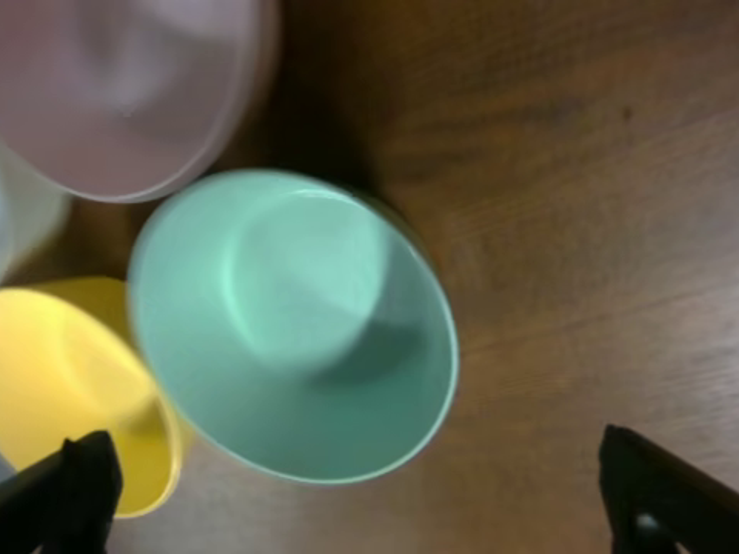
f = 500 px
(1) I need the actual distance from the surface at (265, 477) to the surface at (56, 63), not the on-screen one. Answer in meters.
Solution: 0.220
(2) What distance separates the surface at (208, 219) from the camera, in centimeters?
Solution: 18.9
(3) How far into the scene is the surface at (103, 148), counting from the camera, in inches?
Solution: 7.8
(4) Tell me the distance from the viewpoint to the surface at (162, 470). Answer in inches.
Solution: 9.4
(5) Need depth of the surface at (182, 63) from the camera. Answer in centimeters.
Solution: 19.2
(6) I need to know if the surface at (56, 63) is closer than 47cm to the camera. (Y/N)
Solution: Y
